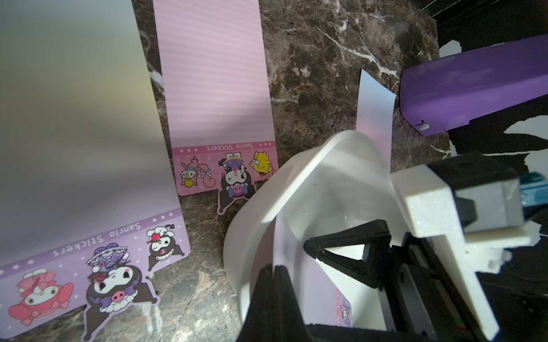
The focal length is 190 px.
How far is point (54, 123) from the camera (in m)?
0.112
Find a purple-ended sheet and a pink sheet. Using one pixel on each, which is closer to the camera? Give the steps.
Purple-ended sheet: at (88, 192), depth: about 11.8 cm
Pink sheet: at (216, 97), depth: about 16.4 cm
Depths: 11.8 < 16.4
Closer: purple-ended sheet
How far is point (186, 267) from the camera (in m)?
0.144
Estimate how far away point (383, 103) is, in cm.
30.5
